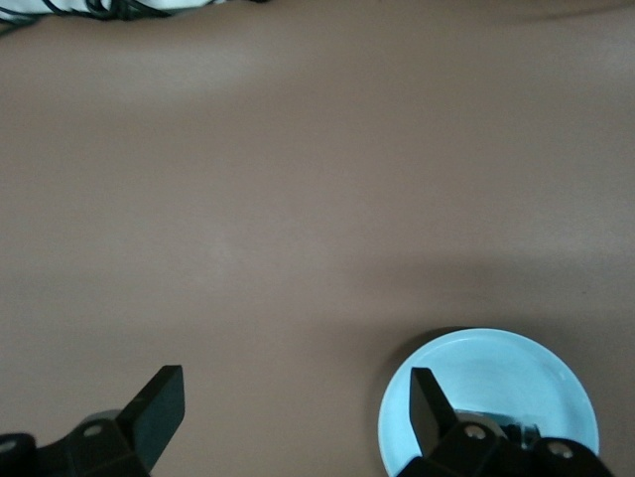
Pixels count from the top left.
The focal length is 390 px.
How far forward must the end effector still travel before its fingertips draw even with the blue plate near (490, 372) in centimetres? Just the number.
18.5

Lateral offset, tool tip to the blue plate in centimetres? Just the number. Count left as positive.
-16.8

